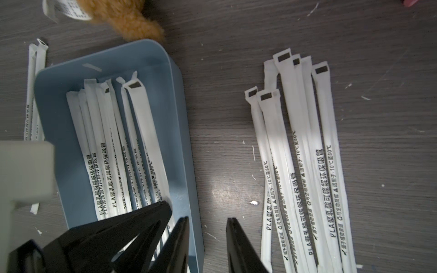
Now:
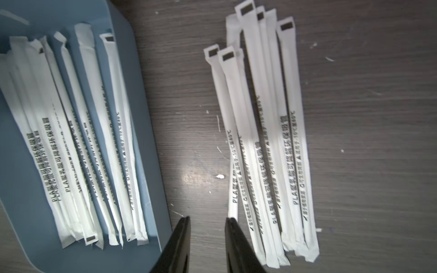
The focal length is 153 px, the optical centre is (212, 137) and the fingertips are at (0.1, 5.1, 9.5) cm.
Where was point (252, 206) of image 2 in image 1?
[286, 235]
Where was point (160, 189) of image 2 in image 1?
[196, 210]
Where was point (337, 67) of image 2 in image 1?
[374, 105]
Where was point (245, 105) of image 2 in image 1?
[281, 138]
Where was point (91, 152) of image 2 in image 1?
[138, 174]
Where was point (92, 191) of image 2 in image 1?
[135, 208]
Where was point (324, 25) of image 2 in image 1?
[359, 68]
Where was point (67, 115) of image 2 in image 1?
[121, 141]
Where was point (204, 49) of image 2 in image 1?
[245, 91]
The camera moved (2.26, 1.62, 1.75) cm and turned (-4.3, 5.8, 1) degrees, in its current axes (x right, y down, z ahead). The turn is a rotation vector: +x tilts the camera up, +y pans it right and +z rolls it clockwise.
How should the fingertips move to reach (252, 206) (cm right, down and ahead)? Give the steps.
Same point in image 1: (286, 235)
Lens distortion: small
With the camera's turn undone = (286, 235) rotated by (4.3, -5.8, -1) degrees = (267, 215)
Parallax in x = 267 - 252 = 15 px
Pixels from centre = 267 - 212 = 55 px
Depth = (focal length * move right - pixels from centre * move ahead) / parallax = (153 * 2.26 - 55 * 1.75) / 15 = (345.78 - 96.25) / 15 = 249.53 / 15 = 16.6 cm
Right of the camera: about 4.4 cm
Down from the camera: about 7.1 cm
From the fingertips = (right, down, depth) - fingertips = (4.4, 7.1, 16.6) - (0.1, 5.1, 9.5) = (4.3, 2.0, 7.1) cm
Between the fingers? no
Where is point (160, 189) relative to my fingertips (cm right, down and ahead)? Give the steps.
Same point in image 1: (196, 210)
Lens distortion: small
With the camera's turn undone = (196, 210) rotated by (4.3, -5.8, -1) degrees = (182, 198)
Parallax in x = 182 - 160 = 22 px
Pixels from centre = 182 - 212 = -30 px
Depth = (focal length * move right - pixels from centre * move ahead) / parallax = (153 * 2.26 - (-30) * 1.75) / 22 = (345.78 - (-52.5)) / 22 = 398.28 / 22 = 18.1 cm
Right of the camera: about -6.1 cm
Down from the camera: about 5.7 cm
From the fingertips = (right, down, depth) - fingertips = (-6.1, 5.7, 18.1) - (0.1, 5.1, 9.5) = (-6.2, 0.6, 8.6) cm
Between the fingers? no
